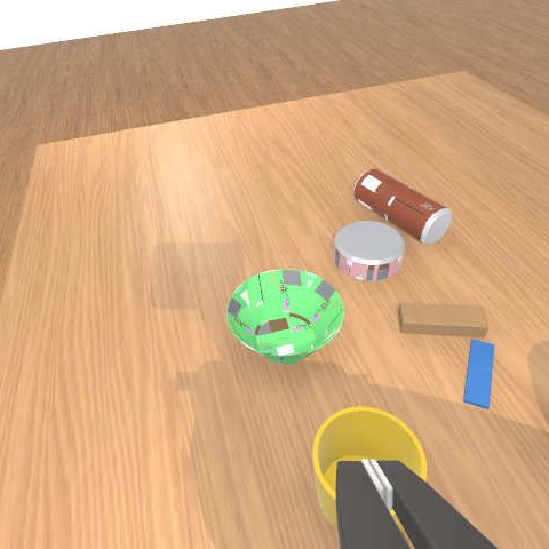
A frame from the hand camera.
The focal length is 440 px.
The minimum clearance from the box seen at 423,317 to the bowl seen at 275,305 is 7.4 cm.
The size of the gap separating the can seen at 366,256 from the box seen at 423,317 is 5.1 cm.
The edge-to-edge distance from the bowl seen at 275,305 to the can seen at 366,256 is 6.8 cm.
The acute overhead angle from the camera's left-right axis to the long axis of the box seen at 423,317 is 6 deg.
